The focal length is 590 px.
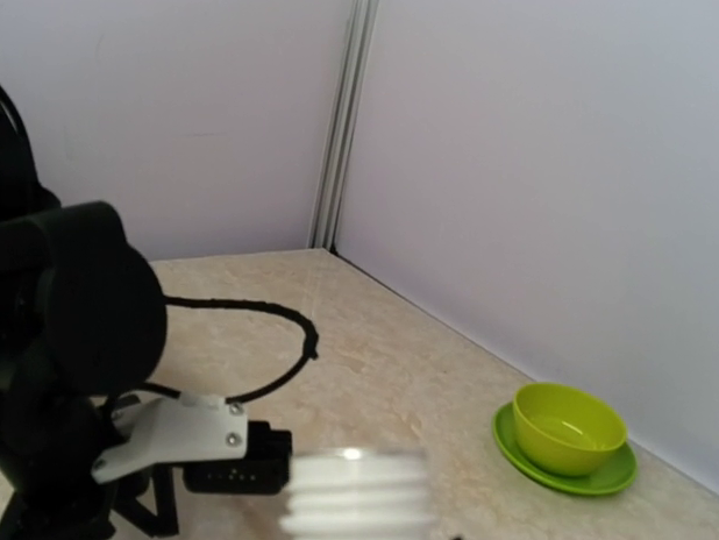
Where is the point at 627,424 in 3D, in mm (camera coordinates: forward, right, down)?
(651, 315, 181)

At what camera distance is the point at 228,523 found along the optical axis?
0.410 metres

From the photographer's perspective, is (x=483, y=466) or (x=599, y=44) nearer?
(x=483, y=466)

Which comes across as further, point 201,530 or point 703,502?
point 703,502

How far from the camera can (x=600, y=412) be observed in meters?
0.564

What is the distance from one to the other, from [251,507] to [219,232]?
0.582 meters

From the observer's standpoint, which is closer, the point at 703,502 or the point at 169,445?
the point at 169,445

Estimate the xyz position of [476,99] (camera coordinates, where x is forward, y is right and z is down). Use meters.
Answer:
(0.789, 0.160, -0.233)

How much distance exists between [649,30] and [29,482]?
0.691 m

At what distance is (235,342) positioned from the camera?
0.659 meters

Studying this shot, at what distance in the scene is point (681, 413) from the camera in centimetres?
60.0

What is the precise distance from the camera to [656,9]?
0.583 m

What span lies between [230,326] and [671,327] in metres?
0.502

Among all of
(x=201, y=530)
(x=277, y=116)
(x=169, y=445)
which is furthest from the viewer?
(x=277, y=116)

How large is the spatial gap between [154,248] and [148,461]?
0.663 m

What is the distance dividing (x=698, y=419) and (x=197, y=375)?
1.756 feet

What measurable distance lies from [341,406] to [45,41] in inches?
22.45

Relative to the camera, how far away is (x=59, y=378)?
18.3cm

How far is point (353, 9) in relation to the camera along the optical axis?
930 millimetres

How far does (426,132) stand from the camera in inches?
34.06

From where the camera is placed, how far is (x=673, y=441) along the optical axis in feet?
1.994

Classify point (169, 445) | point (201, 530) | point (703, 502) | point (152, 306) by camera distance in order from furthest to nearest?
point (703, 502)
point (201, 530)
point (169, 445)
point (152, 306)

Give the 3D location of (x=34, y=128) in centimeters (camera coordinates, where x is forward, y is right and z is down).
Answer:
(69.7, -42.0, -18.3)
